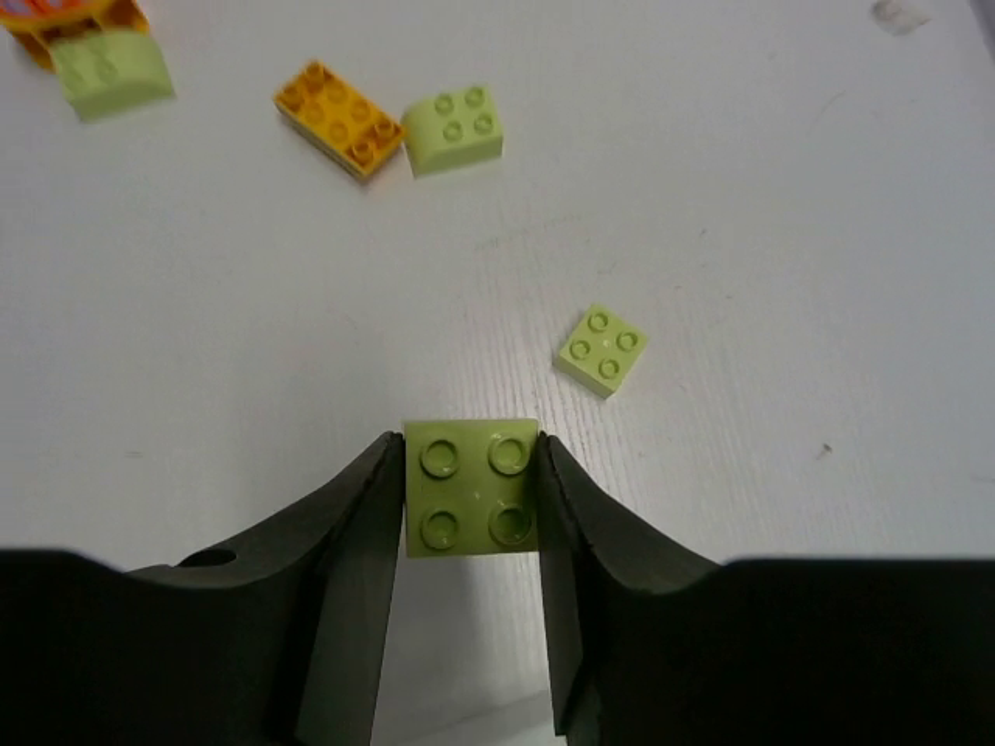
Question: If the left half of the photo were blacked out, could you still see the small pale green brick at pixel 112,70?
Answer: no

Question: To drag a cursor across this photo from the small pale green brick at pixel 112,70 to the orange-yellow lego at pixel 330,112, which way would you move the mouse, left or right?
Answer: right

